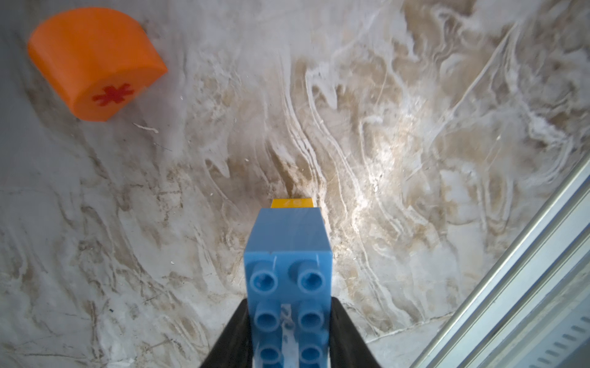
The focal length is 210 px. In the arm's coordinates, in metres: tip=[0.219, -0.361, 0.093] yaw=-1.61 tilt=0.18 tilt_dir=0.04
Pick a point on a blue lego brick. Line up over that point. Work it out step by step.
Blue lego brick: at (287, 253)
Spot straight below the gripper: (291, 307)
Offset right in the image ~ -0.001 m
Offset up in the image ~ 0.034 m
Image right, in the arm's axes = (cos(yaw), sin(yaw)) = (cos(-1.61), sin(-1.61)) = (-0.039, -0.999)
Image up, in the arm's axes = (-sin(yaw), cos(yaw)) = (0.999, -0.039)
Move = offset right * image right + offset up * image up = -0.001 * (-0.039, -0.999) + 0.034 * (0.999, -0.039) = (0.034, 0.000) m
Target = tip + move = (0.219, -0.361) + (0.034, 0.000) = (0.253, -0.361) m
Length of the move = sqrt(0.034**2 + 0.000**2) = 0.034 m
Lined up before the move (within 0.02 m)? 0.034 >= 0.02, so no
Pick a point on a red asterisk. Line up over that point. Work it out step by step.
Red asterisk: at (113, 95)
Spot straight below the gripper: (291, 307)
Offset right in the image ~ -0.114 m
Offset up in the image ~ 0.094 m
Image right, in the arm's axes = (cos(yaw), sin(yaw)) = (cos(-1.61), sin(-1.61)) = (-0.039, -0.999)
Image up, in the arm's axes = (-sin(yaw), cos(yaw)) = (0.999, -0.039)
Move = offset right * image right + offset up * image up = -0.114 * (-0.039, -0.999) + 0.094 * (0.999, -0.039) = (0.098, 0.110) m
Target = tip + move = (0.219, -0.361) + (0.098, 0.110) = (0.317, -0.251) m
Length of the move = sqrt(0.098**2 + 0.110**2) = 0.147 m
Lined up before the move (within 0.02 m)? 0.147 >= 0.02, so no
